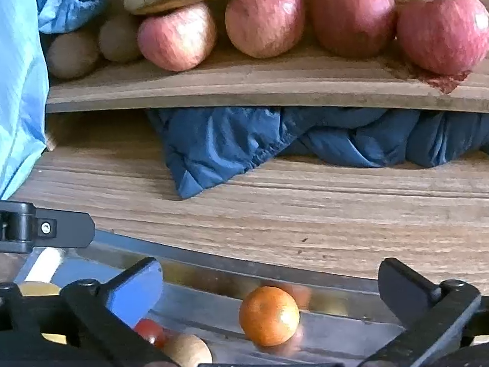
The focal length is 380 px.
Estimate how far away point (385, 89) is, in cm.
24.3
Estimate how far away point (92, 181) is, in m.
0.327
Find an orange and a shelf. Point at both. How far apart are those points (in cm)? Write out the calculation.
Orange: pixel (270, 316), depth ~ 18.7 cm
Shelf: pixel (316, 87), depth ~ 25.7 cm
Offset across the image ~ 13.9 cm
Depth offset = 25.7 - 18.7 = 7.0 cm
Distance = sqrt(offset across the image**2 + depth offset**2) = sqrt(13.9**2 + 7.0**2) = 15.6 cm
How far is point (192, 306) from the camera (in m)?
0.222
